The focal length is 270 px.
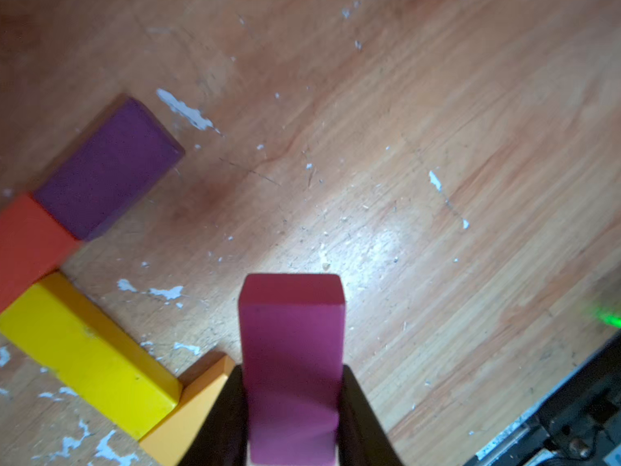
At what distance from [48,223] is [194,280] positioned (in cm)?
6.8

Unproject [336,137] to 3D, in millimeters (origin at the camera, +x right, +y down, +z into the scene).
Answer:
(13, -47, 143)

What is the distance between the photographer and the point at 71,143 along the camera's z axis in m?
0.119

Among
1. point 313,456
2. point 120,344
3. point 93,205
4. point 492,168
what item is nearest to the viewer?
point 313,456

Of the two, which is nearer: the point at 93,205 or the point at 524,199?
the point at 93,205

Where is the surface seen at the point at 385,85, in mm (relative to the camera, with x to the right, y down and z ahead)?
(38, -71, 142)

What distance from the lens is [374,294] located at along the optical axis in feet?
0.551

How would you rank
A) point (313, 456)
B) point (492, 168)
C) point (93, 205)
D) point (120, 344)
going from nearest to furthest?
point (313, 456), point (93, 205), point (120, 344), point (492, 168)

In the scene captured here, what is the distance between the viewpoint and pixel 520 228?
0.179 meters

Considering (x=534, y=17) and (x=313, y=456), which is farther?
(x=534, y=17)

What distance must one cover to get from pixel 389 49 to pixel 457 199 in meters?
0.086

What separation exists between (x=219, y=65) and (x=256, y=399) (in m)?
0.130

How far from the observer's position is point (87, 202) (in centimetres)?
11.4

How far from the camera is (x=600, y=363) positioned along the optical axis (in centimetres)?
21.7

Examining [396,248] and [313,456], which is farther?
[396,248]

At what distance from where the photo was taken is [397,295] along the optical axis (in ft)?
0.563

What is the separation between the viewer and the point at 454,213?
0.548 ft

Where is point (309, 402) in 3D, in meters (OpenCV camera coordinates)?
(-0.001, 0.046, 0.081)

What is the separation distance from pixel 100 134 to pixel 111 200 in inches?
1.04

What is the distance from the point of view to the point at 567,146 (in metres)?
0.172

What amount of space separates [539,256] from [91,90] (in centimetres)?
26.6

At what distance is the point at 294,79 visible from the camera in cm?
13.3

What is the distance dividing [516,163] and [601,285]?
11.2 centimetres
